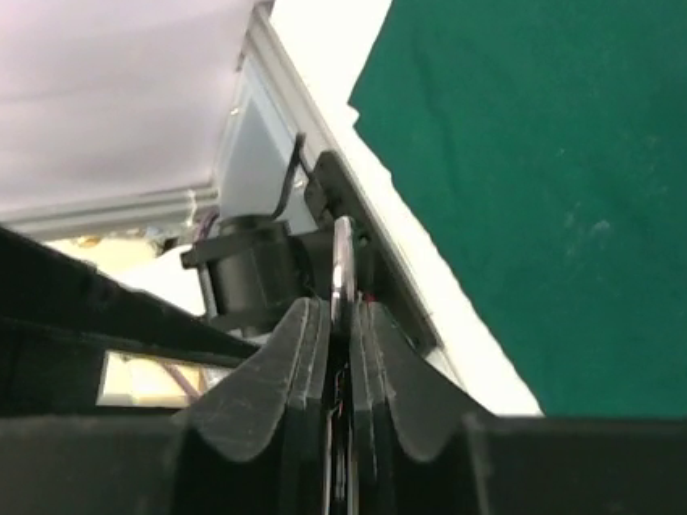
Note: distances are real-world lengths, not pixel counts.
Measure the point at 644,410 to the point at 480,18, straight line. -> 9.4 inches
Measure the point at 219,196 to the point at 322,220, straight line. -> 11.5 inches
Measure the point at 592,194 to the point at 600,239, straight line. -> 0.9 inches
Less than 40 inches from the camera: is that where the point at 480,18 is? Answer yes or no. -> yes
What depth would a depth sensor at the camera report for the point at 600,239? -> 13.1 inches
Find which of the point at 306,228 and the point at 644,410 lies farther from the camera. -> the point at 306,228
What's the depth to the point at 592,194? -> 13.1 inches
